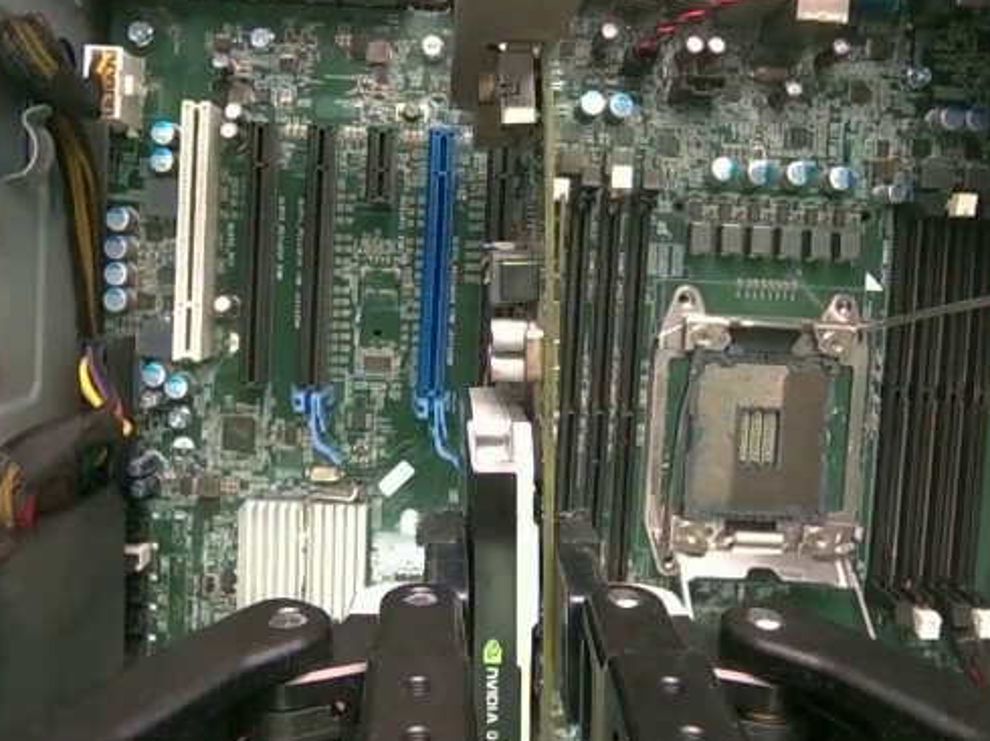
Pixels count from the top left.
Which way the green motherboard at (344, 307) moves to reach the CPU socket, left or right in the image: right.
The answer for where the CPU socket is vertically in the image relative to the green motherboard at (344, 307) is down.
